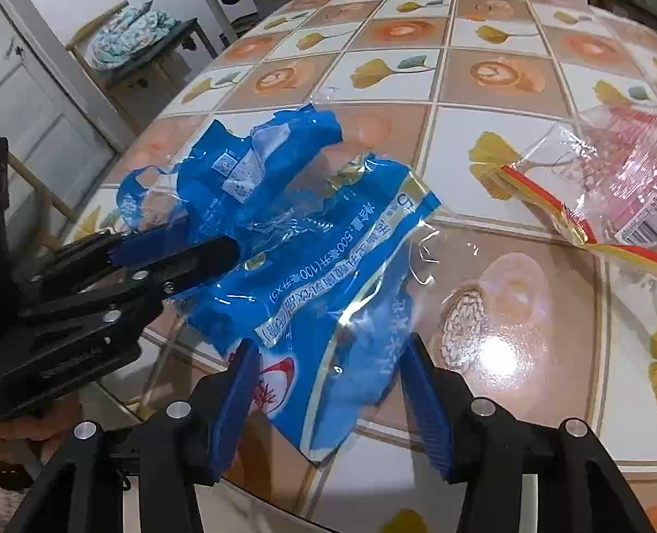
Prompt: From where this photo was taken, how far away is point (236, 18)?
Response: about 1.315 m

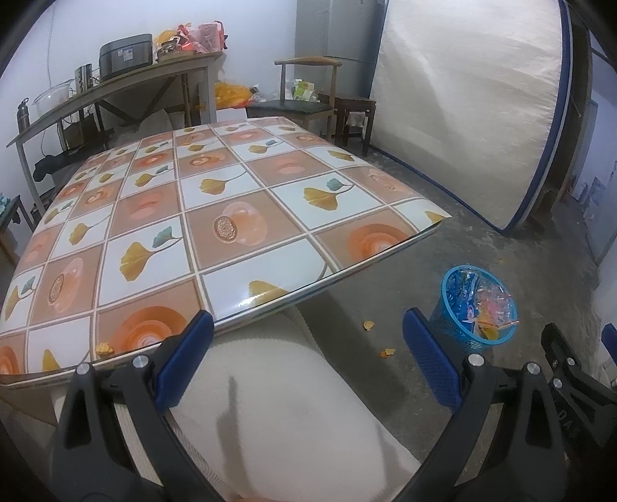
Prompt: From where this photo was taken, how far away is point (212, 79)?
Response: about 0.766 m

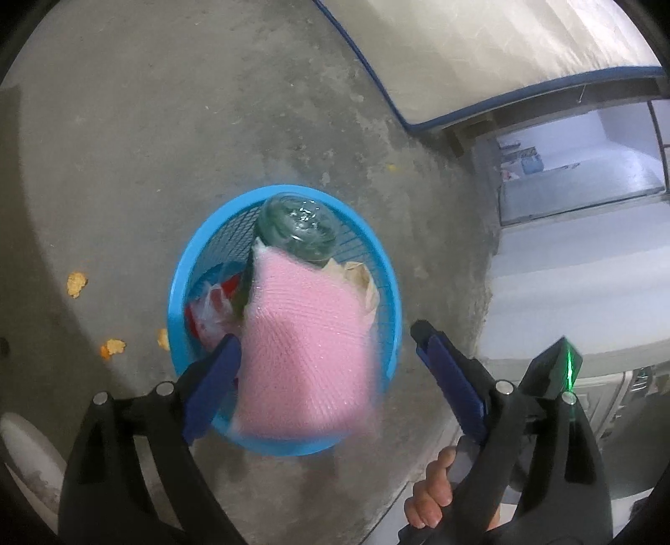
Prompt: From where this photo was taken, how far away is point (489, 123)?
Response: about 1.459 m

